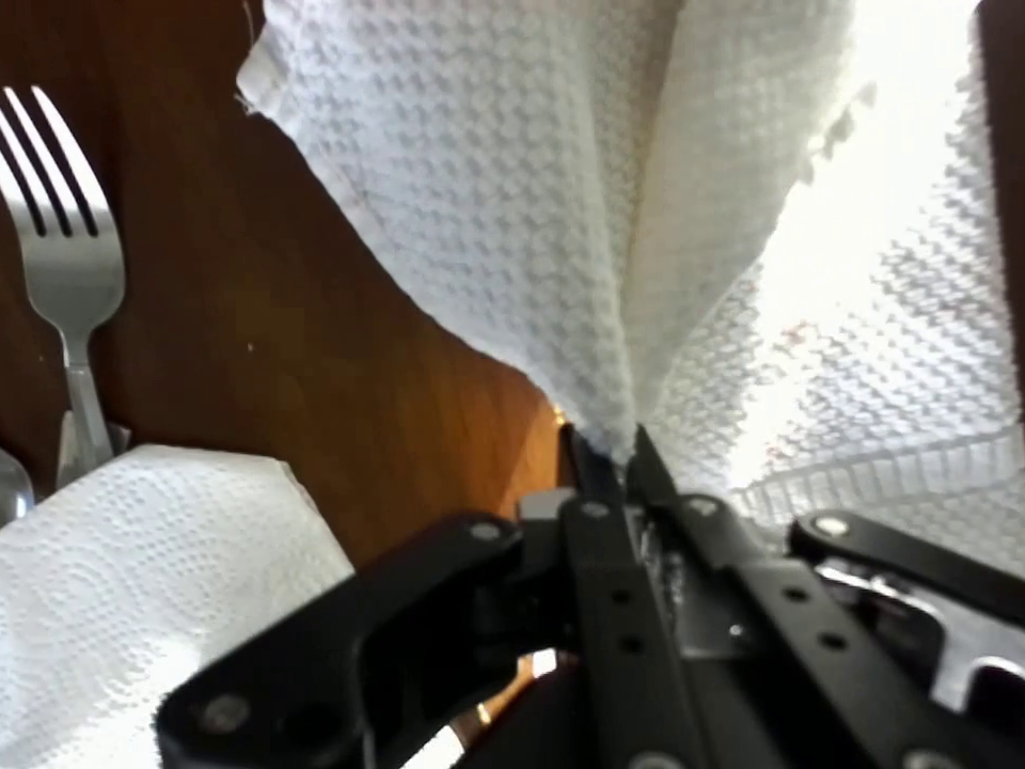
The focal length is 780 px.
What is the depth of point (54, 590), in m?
0.245
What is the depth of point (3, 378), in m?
0.231
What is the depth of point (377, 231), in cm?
17.7
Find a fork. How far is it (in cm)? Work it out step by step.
Location: (71, 241)
Edges: (26, 278), (121, 246)
Size in pixels = sqrt((121 - 26)^2 + (278 - 246)^2) = 100 px
Physical size ≈ 2.9 cm
Distance from the camera = focal length * physical size / size in pixels = 780 * 2.9 / 100 = 22.6 cm
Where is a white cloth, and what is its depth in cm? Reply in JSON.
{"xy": [37, 633], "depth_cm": 25.0}
